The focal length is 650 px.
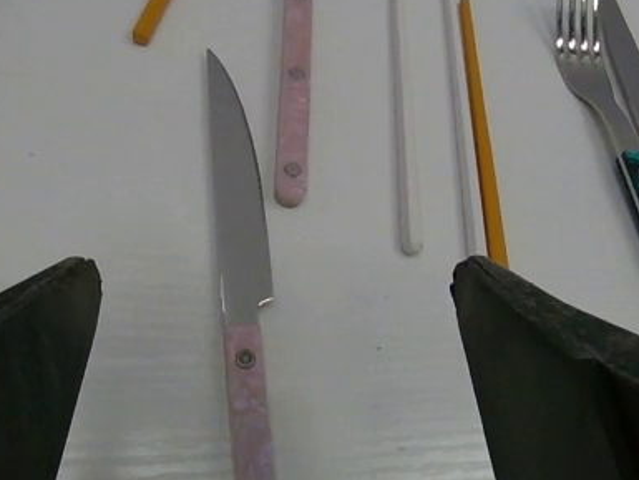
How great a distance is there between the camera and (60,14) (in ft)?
0.86

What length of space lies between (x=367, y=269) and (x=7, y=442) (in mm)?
147

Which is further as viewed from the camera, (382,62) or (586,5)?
(586,5)

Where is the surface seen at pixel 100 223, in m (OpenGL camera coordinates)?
(-0.076, 0.006, -0.222)

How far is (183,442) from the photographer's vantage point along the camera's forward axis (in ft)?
0.64

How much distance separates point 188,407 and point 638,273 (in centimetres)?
17.8

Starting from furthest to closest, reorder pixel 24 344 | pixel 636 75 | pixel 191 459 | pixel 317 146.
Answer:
pixel 636 75 → pixel 317 146 → pixel 191 459 → pixel 24 344

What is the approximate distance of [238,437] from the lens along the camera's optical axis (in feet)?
0.64

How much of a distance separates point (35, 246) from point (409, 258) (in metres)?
0.13

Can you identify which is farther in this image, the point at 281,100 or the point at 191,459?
the point at 281,100

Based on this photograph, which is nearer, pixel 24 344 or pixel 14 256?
pixel 24 344

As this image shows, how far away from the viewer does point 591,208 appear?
0.27m

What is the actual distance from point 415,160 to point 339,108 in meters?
0.04

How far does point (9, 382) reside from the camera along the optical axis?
0.11 metres

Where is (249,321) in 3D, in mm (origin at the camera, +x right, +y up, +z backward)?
(-23, -26, -215)

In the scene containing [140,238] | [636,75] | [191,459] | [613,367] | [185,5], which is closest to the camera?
[613,367]

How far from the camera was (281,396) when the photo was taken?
20.8 centimetres

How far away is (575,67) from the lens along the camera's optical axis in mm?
304

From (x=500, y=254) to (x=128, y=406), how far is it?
141mm

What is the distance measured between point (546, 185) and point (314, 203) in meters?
0.10

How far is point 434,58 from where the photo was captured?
0.29 m

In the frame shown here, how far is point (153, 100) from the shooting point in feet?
0.82

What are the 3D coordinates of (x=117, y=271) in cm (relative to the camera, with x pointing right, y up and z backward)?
(-6.8, -1.0, -21.6)
